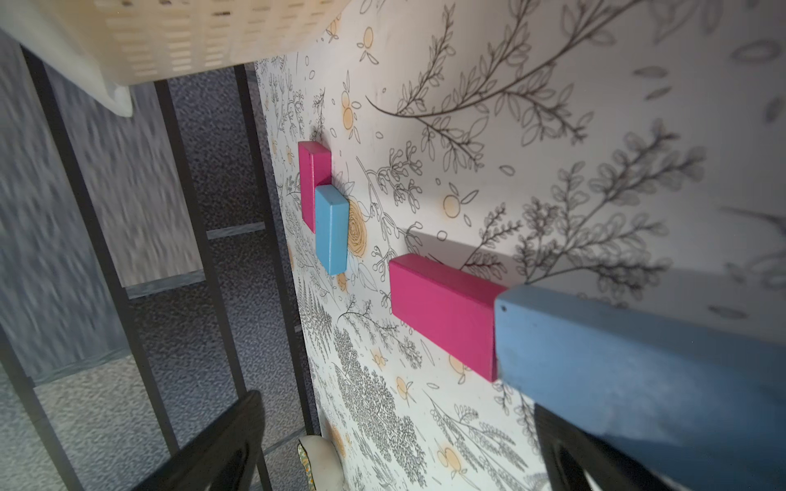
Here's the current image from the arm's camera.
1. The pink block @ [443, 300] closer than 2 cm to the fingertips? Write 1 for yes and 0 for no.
0
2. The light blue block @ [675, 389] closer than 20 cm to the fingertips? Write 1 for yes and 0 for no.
1
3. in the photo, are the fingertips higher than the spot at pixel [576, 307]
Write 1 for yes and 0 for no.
0
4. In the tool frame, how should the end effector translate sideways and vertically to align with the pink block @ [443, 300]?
1.8 cm right and 2.1 cm up
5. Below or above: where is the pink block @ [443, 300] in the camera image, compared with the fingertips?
above
